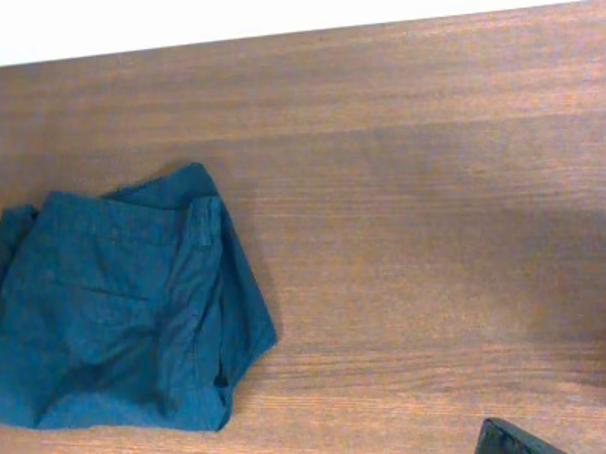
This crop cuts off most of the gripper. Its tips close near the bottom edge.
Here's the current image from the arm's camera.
How much reach is still needed along the approach axis to get level with the navy garment at x=125, y=332? Use a full sentence. Counting only the direction the gripper points, the navy garment at x=125, y=332 is ahead of the jaw tips by 330 mm.
how far left or right do the fingers have to go to be in line with the navy garment at x=125, y=332
Use a full sentence. The lateral offset of the navy garment at x=125, y=332 from the gripper fingertips is 107 mm to the left.
